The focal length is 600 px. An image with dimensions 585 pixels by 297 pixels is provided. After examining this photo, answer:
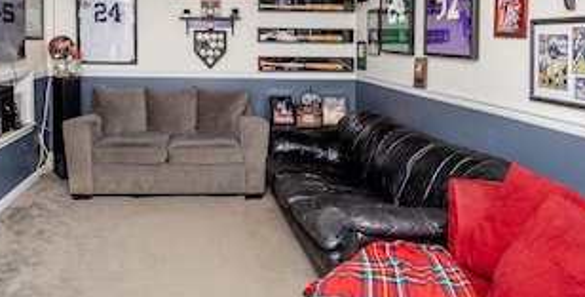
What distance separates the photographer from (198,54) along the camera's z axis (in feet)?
20.1

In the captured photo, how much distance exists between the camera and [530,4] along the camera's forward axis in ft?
10.2

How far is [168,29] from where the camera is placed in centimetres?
603

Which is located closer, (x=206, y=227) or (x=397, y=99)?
(x=206, y=227)

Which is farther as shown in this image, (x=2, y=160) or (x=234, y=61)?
(x=234, y=61)

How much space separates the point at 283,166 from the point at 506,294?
8.61 feet

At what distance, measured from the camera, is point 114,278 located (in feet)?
10.9

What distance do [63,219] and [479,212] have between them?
3012 millimetres

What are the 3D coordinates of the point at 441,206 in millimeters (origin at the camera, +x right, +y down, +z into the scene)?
(738, 286, 3181)

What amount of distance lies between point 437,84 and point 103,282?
100 inches

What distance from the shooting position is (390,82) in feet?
17.3

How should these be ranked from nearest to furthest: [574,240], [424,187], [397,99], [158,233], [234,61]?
1. [574,240]
2. [424,187]
3. [158,233]
4. [397,99]
5. [234,61]

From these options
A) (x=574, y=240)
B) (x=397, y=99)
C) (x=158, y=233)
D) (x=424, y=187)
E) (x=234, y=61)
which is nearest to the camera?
(x=574, y=240)

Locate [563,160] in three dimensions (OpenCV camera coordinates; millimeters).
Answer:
(1211, 47, 2910)

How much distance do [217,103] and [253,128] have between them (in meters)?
0.78

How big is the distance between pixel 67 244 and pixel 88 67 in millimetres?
2691

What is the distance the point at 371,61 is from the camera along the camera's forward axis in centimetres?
581

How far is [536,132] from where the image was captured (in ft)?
10.2

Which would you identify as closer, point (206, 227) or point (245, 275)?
point (245, 275)

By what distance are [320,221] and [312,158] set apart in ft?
6.12

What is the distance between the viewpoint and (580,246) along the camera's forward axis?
1923 mm

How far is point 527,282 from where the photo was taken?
200 cm

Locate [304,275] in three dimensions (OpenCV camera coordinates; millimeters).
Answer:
(56, 715, 3508)
